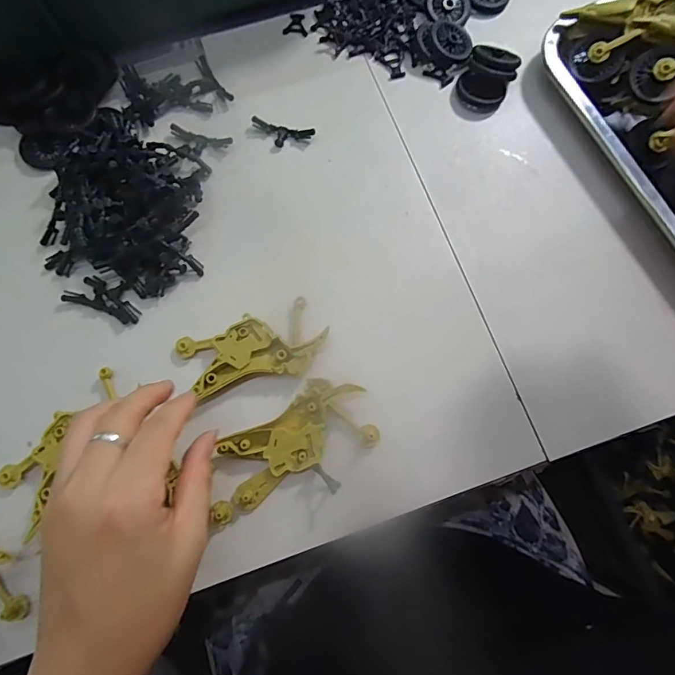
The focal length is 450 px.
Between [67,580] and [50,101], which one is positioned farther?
[50,101]

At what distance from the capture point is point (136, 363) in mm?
297

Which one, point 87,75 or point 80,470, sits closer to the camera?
point 80,470

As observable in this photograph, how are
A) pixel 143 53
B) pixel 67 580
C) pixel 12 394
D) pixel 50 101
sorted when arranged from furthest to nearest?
1. pixel 143 53
2. pixel 50 101
3. pixel 12 394
4. pixel 67 580

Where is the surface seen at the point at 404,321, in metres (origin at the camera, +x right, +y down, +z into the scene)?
(0.047, -0.012, 0.320)

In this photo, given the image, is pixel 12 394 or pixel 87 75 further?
pixel 87 75

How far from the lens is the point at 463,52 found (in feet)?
1.183

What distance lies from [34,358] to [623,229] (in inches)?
16.70

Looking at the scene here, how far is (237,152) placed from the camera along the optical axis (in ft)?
1.113

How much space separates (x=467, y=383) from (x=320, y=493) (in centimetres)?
12.3

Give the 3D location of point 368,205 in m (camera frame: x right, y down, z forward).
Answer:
(0.023, -0.100, 0.337)

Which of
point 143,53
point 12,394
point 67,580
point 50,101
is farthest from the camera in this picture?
point 143,53

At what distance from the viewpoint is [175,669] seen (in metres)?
0.672

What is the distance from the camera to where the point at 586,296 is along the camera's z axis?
0.322 meters

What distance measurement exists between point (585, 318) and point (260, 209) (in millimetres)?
245

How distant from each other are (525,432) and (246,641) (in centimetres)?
30.7

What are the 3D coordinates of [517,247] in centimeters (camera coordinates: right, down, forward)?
(12.9, -6.5, 32.7)

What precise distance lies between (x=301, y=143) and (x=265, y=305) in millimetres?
132

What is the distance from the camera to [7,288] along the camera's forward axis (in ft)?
1.020

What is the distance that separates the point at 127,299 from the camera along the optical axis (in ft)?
1.003

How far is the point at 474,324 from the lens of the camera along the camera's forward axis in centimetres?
31.6

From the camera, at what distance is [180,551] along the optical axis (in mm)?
193

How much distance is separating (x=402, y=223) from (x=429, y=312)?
0.070 m
